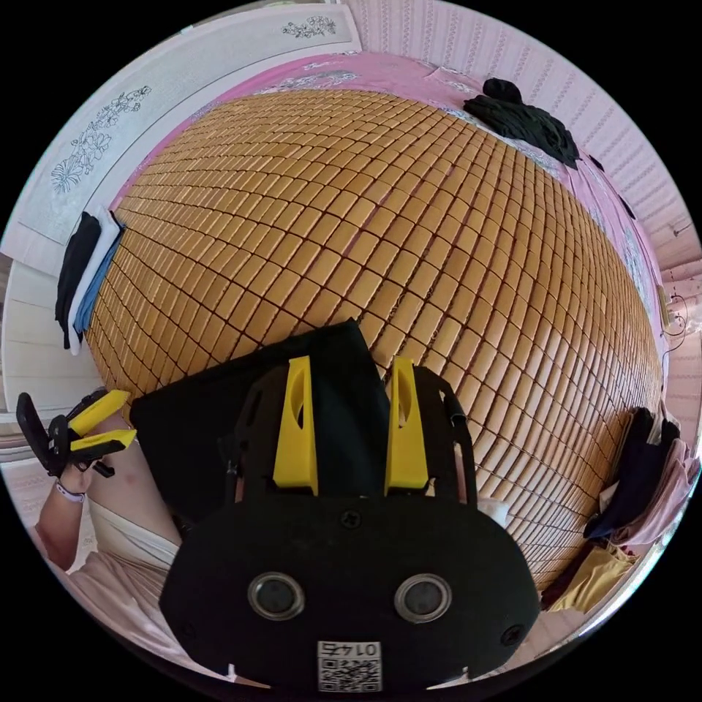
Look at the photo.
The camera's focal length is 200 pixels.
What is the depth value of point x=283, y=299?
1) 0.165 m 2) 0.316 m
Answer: 1)
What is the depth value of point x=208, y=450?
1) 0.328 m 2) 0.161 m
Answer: 2)
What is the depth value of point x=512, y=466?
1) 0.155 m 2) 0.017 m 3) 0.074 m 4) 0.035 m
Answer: 1)
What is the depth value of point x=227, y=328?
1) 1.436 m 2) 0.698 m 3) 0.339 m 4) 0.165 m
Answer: 4)
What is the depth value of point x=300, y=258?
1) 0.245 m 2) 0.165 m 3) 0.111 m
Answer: 2)
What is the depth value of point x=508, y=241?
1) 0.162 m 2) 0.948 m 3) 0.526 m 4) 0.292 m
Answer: 1)
